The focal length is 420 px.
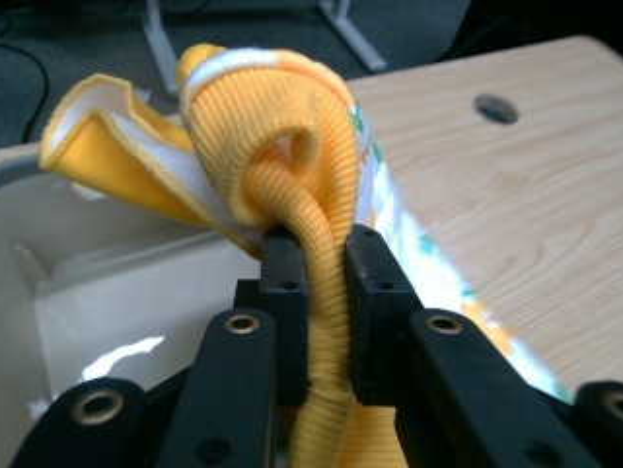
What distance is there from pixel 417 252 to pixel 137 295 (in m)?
0.185

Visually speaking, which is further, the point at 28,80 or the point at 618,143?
the point at 28,80

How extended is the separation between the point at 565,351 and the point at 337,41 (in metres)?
1.630

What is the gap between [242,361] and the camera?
0.061 m

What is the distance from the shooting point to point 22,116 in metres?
1.153

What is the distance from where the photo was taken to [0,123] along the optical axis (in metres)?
1.124

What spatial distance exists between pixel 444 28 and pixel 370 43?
16.66 inches

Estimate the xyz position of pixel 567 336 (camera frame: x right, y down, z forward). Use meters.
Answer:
(0.181, 0.073, 0.315)

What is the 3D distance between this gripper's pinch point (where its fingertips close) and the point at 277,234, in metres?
0.015

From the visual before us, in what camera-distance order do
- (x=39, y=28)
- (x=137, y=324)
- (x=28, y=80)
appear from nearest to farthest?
(x=137, y=324), (x=28, y=80), (x=39, y=28)

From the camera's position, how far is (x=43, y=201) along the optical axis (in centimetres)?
22.2

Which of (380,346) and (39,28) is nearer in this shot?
(380,346)

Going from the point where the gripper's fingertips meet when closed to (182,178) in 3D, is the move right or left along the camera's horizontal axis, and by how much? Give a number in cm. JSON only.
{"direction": "left", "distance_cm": 3.5}

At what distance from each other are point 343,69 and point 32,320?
154.8cm

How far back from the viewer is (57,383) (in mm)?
225

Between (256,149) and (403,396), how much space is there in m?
0.058

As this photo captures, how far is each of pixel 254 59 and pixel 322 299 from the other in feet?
0.196

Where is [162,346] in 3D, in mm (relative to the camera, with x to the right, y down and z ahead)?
(-91, 68, 250)

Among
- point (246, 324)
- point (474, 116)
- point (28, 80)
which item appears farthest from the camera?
point (28, 80)

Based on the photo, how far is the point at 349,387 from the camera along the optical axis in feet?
0.298

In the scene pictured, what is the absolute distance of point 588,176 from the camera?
424mm

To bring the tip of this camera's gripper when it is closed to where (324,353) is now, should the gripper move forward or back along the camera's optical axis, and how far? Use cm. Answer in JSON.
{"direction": "back", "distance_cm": 2.2}

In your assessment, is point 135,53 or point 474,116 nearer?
point 474,116

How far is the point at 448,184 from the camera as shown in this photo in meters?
0.383

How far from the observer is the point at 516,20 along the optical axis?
52.97 inches

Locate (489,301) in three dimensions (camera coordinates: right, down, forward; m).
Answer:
(0.129, 0.049, 0.320)

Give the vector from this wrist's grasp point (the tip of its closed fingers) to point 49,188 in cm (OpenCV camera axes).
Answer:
(-14.3, -3.3, 10.5)
